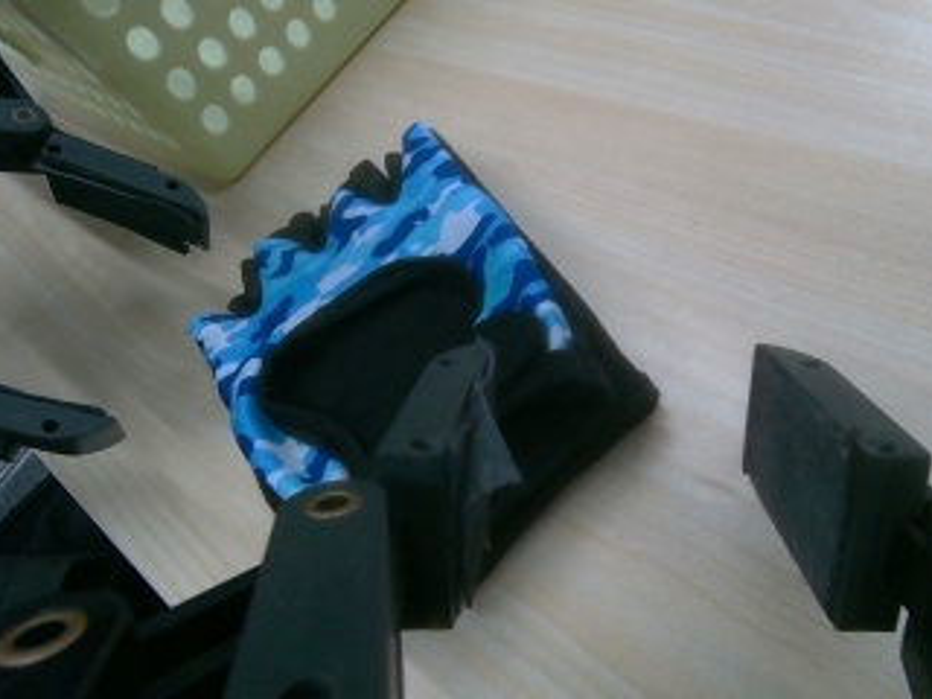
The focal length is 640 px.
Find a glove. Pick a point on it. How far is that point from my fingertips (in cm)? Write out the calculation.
Where the fingertips would meet: at (613, 386), depth ≈ 11.2 cm
Glove: at (403, 278), depth ≈ 16.3 cm
Ahead = object depth − fingertip depth = 16.3 − 11.2 = 5.1 cm
Right of the fingertips ≈ -5.0 cm
Down from the fingertips ≈ -2.5 cm
Straight-line distance = √(ahead² + right² + down²) = √(5.1² + (-5.0)² + (-2.5)²) = 7.6 cm
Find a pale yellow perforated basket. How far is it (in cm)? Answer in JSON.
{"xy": [184, 80], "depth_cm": 20.7}
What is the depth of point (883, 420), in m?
0.076
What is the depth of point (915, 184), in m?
0.156
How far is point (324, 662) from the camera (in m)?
0.049
